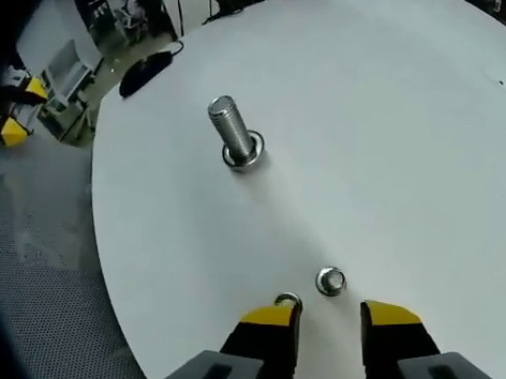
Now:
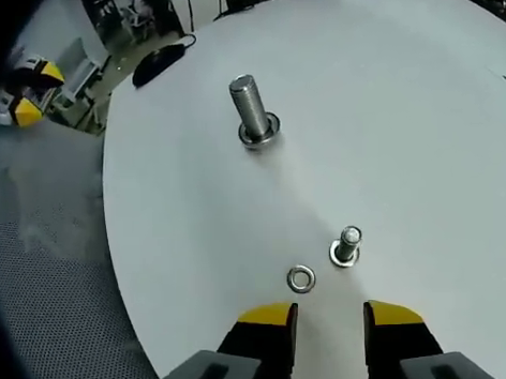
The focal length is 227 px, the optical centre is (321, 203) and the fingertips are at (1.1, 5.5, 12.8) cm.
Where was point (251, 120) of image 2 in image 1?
[234, 142]
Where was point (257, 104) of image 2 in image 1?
[239, 125]
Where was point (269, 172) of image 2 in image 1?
[256, 194]
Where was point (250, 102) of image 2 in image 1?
[231, 124]
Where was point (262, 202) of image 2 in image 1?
[249, 226]
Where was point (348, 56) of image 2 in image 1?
[339, 62]
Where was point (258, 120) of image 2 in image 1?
[242, 141]
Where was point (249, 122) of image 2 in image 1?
[232, 144]
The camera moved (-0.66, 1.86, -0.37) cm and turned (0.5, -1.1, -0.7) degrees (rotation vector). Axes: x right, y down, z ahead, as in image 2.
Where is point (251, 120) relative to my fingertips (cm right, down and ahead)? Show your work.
In image 1: (234, 142)
Lens distortion: too large to triangulate
Estimated depth ≈ 15.9 cm
Right of the camera ≈ -5.4 cm
Down from the camera ≈ -6.4 cm
From the fingertips = (right, down, depth) − fingertips = (-5.4, -6.4, 15.9) − (1.1, 5.5, 12.8) = (-6.5, -11.9, 3.1) cm
Would closing now pinch that exact spot? no
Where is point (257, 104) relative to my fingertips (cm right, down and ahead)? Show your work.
In image 1: (239, 125)
Lens distortion: too large to triangulate
Estimated depth ≈ 14.8 cm
Right of the camera ≈ -4.6 cm
Down from the camera ≈ -7.2 cm
From the fingertips = (right, down, depth) − fingertips = (-4.6, -7.2, 14.8) − (1.1, 5.5, 12.8) = (-5.7, -12.7, 2.0) cm
Would closing now pinch that exact spot? no
